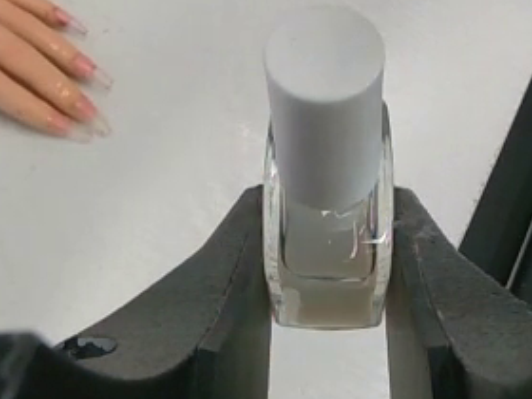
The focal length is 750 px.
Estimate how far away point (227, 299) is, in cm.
9.1
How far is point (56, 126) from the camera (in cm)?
37.0
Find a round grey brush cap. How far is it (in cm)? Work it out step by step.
Position in the image: (325, 54)
Edge pixels: (270, 109), (380, 109)
Span in the image = 380 - 270 = 110 px
Actual span ≈ 1.4 cm
Depth = focal length × actual span / span in the image = 750 × 1.4 / 110 = 9.5 cm
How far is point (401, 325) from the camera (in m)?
0.108
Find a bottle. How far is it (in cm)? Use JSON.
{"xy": [329, 190], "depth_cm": 10.5}
